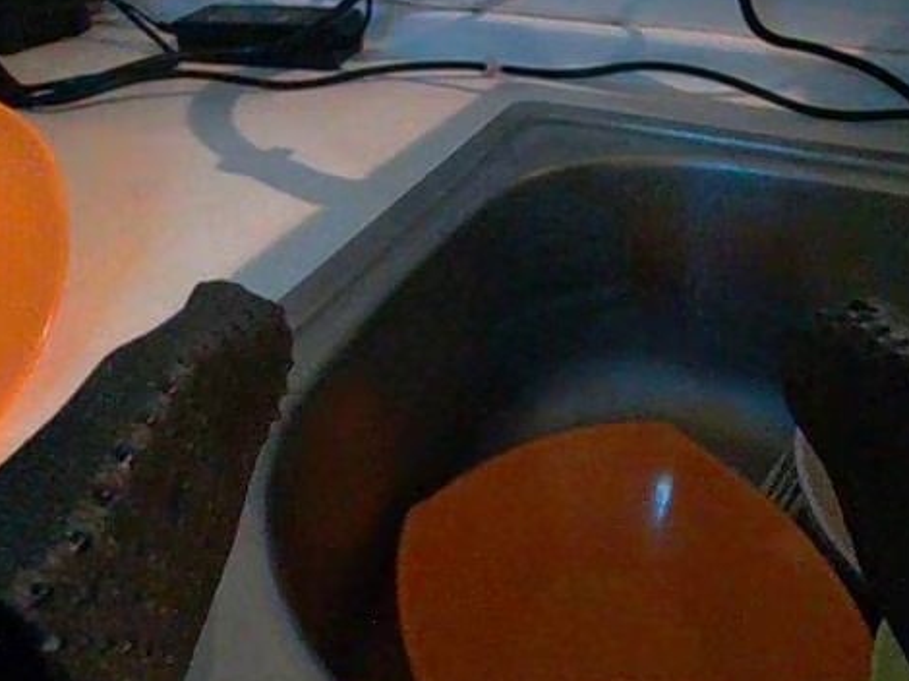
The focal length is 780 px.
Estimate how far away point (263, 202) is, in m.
0.400
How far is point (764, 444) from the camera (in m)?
0.457
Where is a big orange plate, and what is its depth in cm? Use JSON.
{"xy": [596, 583], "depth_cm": 36.2}
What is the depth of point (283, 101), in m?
0.516
